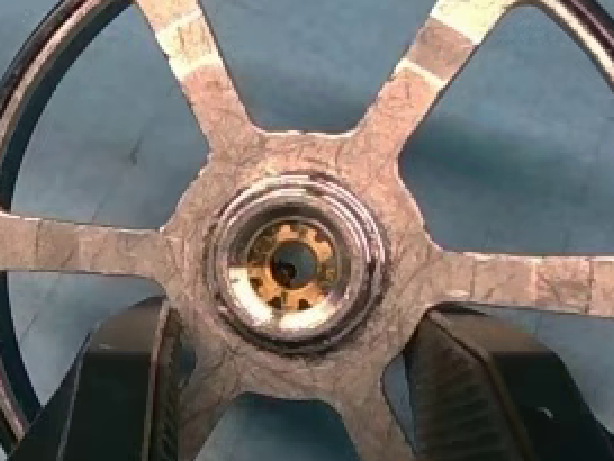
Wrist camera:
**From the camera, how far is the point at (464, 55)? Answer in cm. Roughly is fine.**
10cm.

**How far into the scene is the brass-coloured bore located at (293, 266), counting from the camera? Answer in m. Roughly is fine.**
Close to 0.10m.

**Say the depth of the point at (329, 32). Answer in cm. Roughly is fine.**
It's 17cm away.

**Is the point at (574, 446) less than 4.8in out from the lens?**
Yes.

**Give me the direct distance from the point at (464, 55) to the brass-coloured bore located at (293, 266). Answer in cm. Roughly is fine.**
Approximately 3cm.

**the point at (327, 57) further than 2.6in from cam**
Yes.

